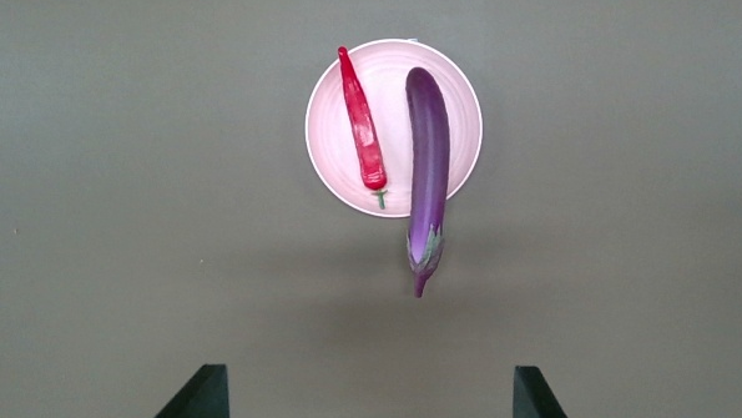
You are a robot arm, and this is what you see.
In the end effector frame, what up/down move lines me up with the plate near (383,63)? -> Moving 17.6 centimeters up aligns it.
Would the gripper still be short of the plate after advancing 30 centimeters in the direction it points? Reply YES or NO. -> YES
